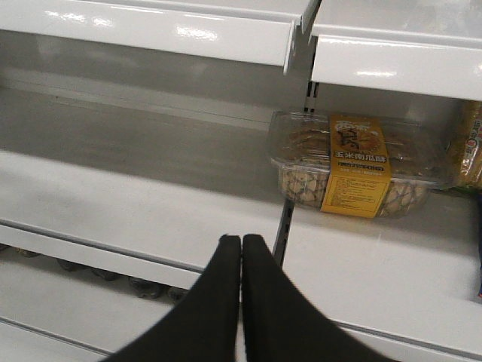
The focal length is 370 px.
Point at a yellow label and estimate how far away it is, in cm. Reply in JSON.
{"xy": [360, 175], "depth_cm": 46.1}
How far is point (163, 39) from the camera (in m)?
0.279
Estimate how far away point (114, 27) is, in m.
0.285
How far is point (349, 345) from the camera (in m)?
0.063
